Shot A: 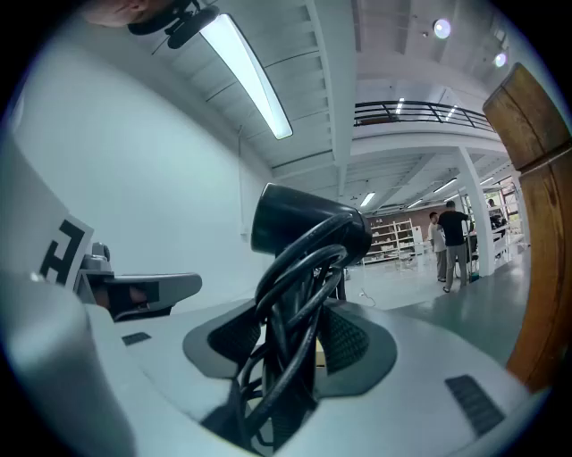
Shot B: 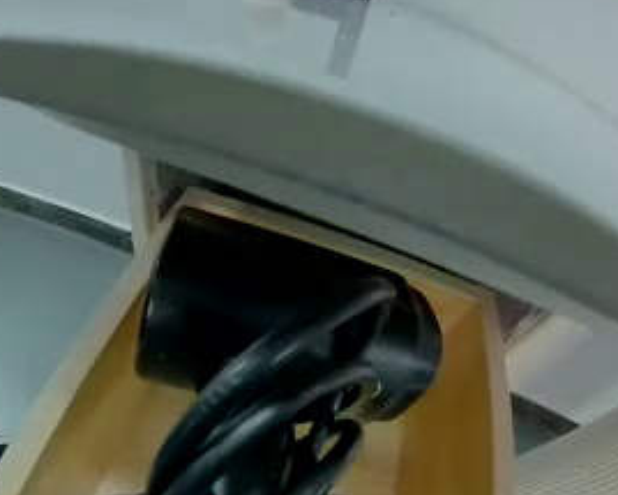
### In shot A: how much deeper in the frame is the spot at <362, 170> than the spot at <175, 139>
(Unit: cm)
204

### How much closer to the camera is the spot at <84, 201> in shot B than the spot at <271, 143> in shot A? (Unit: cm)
73

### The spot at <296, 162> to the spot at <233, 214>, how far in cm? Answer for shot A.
159

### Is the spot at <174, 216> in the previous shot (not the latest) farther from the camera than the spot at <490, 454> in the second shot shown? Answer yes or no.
yes

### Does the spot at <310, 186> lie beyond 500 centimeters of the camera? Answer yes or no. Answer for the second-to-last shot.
no

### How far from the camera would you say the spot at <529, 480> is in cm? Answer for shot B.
79

